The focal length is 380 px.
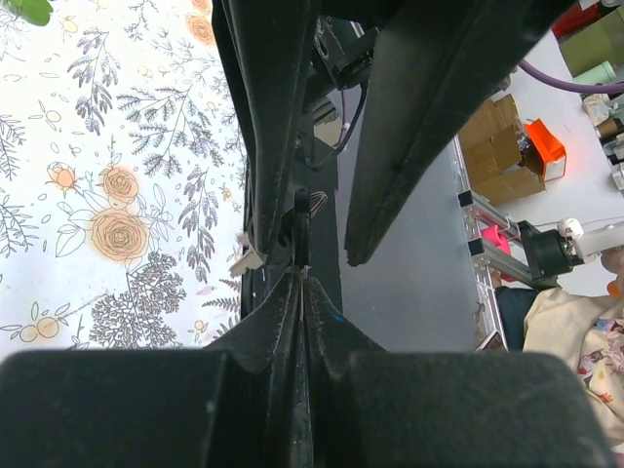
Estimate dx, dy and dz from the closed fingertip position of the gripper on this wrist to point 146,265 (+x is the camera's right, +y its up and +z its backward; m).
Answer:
(-0.118, -0.003, -0.138)

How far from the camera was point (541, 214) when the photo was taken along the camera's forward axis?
215.2 cm

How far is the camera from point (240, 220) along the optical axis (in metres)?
0.364

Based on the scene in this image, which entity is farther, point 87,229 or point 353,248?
point 87,229

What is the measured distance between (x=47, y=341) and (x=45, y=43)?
0.223 meters

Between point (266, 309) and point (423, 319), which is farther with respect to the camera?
point (423, 319)

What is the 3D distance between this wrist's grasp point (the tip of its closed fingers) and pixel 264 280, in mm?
220

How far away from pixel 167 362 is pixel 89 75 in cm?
34.5

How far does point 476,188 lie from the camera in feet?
6.872

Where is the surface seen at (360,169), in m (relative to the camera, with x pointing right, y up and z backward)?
(0.017, 0.021, -0.118)

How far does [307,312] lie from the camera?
0.343ft

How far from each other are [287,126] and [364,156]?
0.118 feet

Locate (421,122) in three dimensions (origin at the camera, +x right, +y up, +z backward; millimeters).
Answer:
(27, 26, -88)

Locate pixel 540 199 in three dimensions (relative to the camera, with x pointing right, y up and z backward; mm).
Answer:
(1349, 218, -2164)

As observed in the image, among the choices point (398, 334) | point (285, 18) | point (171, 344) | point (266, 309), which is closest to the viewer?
point (285, 18)

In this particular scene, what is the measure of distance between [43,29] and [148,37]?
91 millimetres

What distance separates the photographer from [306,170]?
453 mm

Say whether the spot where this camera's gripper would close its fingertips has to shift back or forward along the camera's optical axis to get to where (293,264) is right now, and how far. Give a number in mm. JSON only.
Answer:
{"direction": "back", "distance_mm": 23}

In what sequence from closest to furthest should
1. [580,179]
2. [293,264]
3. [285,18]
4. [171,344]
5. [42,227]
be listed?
[285,18]
[293,264]
[42,227]
[171,344]
[580,179]

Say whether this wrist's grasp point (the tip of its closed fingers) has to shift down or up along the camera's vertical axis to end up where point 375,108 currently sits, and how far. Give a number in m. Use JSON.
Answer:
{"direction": "up", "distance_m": 0.055}

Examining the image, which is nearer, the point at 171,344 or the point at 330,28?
the point at 171,344

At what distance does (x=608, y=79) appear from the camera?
2.098m

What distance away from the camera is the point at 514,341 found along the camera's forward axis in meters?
0.879

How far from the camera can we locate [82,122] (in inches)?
11.34

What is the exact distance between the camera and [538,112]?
223.4 centimetres

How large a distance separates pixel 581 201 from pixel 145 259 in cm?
240.1

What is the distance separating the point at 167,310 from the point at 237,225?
10.6cm
